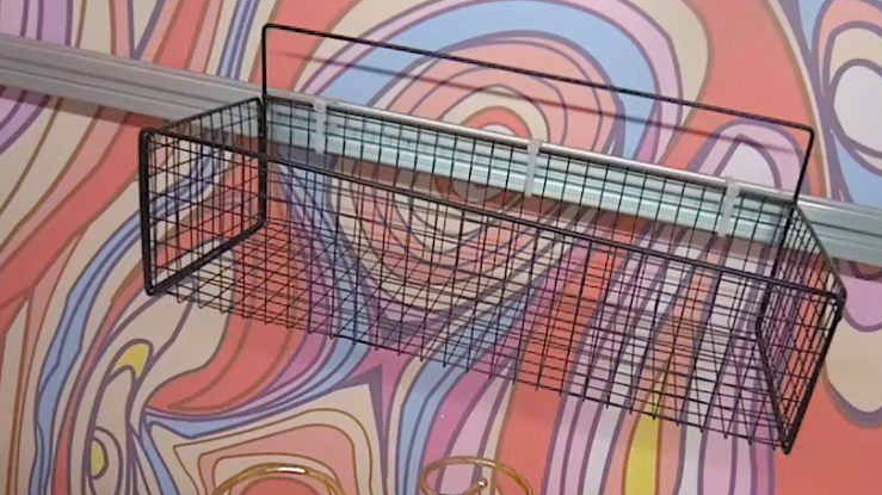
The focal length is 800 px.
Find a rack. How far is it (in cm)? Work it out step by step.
Position in the image: (621, 282)
Endpoints: (457, 365), (529, 71)
Size in pixels = sqrt((529 - 457)**2 + (365 - 71)**2) = 303 px
Actual size ~ 21.9 cm
Distance from the camera = focal length * actual size / size in pixels = 800 * 21.9 / 303 = 57.8 cm
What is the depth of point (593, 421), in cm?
65.1
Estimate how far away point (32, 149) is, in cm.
64.0
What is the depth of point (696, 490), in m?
0.656
